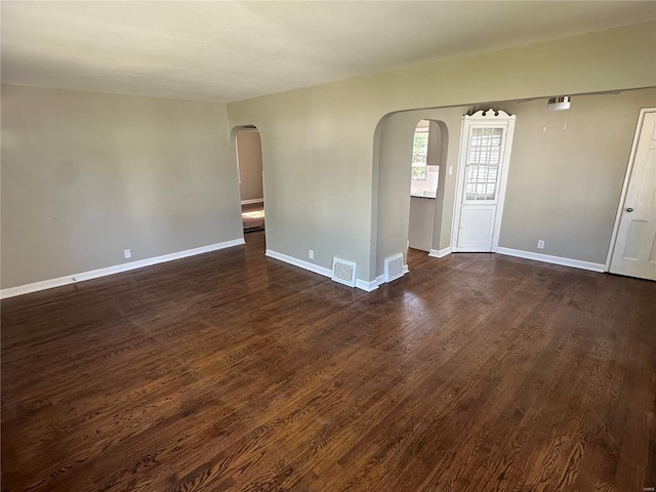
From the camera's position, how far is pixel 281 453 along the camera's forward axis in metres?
1.93

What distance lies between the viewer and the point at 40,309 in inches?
147

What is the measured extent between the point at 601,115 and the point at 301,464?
5445 mm

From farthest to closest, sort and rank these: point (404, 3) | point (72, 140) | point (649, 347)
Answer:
1. point (72, 140)
2. point (649, 347)
3. point (404, 3)

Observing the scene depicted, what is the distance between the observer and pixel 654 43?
2.01 metres

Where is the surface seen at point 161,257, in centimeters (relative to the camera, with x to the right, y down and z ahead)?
(-265, 19, 522)

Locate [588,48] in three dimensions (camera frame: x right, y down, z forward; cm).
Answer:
(175, -132, 220)

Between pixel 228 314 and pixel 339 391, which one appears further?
pixel 228 314

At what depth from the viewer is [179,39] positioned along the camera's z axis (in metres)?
2.29

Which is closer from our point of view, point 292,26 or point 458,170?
point 292,26

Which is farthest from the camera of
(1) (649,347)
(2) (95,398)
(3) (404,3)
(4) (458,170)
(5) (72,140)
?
(4) (458,170)

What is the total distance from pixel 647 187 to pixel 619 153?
1.78 feet

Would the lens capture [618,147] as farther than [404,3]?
Yes

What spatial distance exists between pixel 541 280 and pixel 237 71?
452cm

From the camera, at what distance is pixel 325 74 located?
3432mm

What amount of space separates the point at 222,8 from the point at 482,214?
4.97 metres

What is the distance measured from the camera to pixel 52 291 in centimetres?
418

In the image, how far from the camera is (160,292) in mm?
4148

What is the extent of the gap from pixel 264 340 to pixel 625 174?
5.02 meters

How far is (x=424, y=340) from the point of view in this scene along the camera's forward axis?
306 centimetres

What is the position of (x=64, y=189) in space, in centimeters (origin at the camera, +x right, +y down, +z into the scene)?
(-337, -73, 419)

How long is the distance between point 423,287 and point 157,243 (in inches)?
160

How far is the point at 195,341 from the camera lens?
308 centimetres
